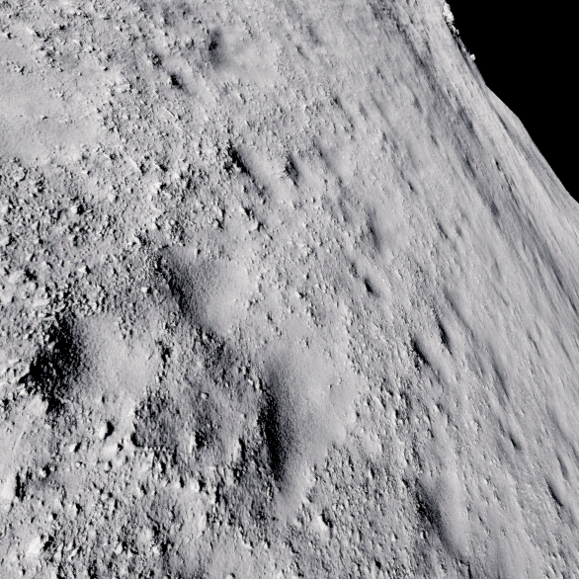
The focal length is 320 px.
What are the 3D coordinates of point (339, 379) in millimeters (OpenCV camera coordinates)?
(620, 1117, 3950)

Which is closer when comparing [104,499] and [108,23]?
[104,499]

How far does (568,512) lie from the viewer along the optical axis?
6.07 m

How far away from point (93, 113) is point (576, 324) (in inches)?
679

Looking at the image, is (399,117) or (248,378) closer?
(248,378)

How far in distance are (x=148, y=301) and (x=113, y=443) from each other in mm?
1169

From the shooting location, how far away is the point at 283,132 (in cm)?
544

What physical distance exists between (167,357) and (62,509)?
116cm

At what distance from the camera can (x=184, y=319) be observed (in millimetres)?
3091

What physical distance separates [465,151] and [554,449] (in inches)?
435

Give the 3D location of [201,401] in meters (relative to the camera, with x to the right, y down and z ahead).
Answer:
(-0.79, 0.99, 2.86)

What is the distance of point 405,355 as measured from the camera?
4973mm

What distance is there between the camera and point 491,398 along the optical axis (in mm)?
6079

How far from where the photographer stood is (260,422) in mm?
3115

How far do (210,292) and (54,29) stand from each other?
351 cm

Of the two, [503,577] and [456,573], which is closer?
[456,573]

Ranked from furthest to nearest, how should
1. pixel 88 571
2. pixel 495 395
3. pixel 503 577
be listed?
pixel 495 395
pixel 503 577
pixel 88 571

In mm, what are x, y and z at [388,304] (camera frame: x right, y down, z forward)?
(1660, 251, 5267)

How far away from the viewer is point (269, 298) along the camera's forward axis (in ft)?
12.5

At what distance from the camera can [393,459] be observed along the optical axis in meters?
3.95

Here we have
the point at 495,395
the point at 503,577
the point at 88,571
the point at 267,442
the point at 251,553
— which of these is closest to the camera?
the point at 88,571

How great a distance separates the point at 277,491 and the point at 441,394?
11.0 feet

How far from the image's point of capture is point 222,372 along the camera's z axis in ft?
10.2
